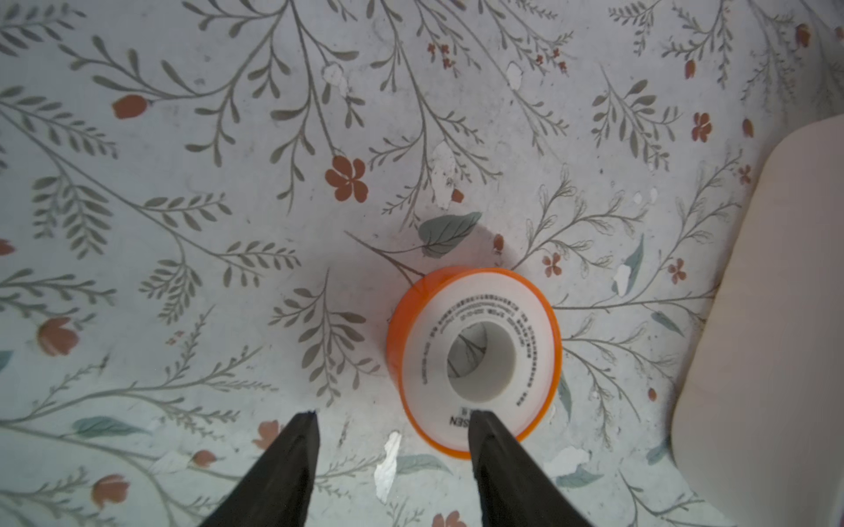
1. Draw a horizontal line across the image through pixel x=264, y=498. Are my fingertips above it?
yes
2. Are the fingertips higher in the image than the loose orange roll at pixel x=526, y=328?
no
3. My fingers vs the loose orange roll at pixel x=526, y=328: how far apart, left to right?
right by 5.0 cm
